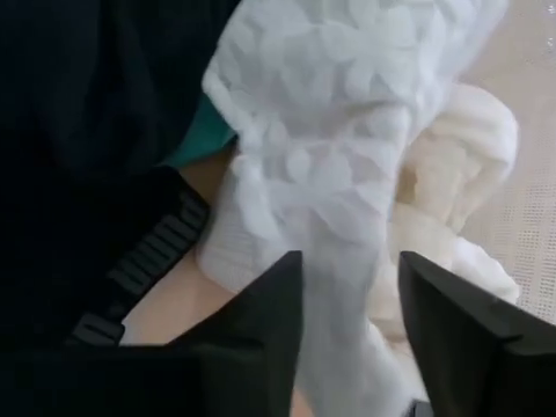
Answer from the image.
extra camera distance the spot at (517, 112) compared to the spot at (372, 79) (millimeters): 288
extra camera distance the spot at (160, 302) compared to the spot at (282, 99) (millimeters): 175
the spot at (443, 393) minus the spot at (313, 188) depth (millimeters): -36
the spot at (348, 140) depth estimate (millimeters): 108
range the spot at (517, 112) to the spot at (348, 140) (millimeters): 388
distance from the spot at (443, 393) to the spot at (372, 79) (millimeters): 82
